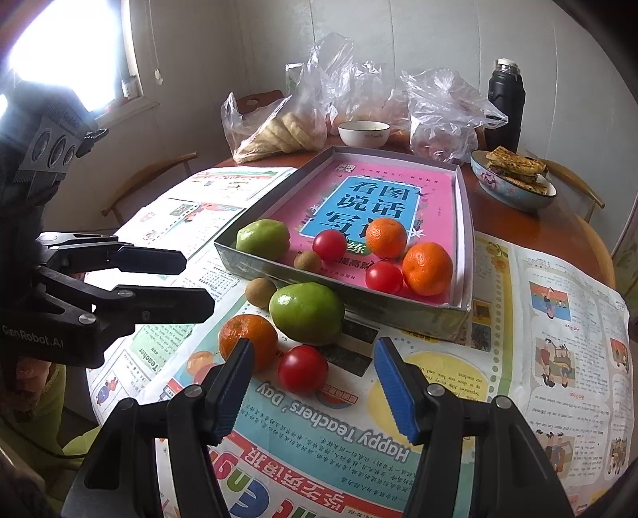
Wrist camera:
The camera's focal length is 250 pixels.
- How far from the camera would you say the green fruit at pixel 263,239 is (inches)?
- I'd estimate 8.0 inches.
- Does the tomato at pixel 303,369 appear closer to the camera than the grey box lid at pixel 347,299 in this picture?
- Yes.
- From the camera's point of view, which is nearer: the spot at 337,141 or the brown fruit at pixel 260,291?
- The brown fruit at pixel 260,291.
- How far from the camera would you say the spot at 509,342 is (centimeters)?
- 15.4 centimeters.
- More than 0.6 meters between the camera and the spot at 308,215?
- No.
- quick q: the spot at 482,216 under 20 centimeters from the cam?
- No.
